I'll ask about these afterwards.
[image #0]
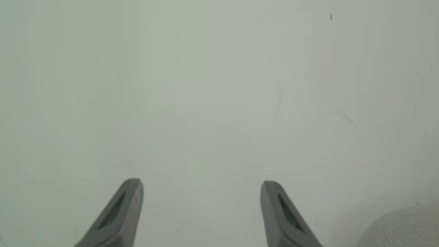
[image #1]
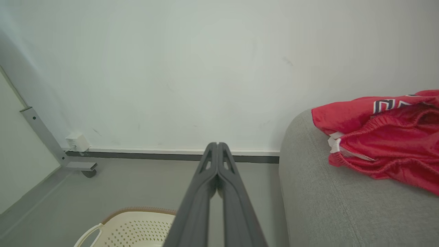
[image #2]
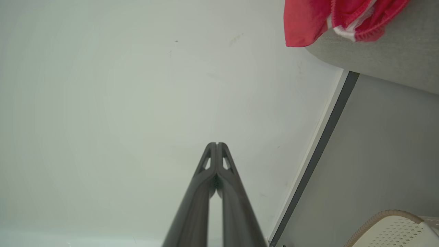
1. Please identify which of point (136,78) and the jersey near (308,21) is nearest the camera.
jersey near (308,21)
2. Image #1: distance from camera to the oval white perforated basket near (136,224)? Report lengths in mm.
485
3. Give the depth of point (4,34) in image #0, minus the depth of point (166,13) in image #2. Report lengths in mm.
159
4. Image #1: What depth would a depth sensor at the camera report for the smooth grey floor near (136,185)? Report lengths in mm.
743
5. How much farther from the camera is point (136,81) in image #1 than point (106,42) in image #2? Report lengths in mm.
188
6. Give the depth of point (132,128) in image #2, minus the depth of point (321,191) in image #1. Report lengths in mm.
333
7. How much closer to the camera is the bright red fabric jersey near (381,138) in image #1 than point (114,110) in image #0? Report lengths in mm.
384
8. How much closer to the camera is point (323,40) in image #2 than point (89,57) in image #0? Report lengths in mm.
312
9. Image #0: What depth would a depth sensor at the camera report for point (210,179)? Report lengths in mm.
610
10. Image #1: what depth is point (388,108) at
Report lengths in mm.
213
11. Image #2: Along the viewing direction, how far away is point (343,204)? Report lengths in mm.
570
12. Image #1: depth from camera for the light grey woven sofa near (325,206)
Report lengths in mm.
244
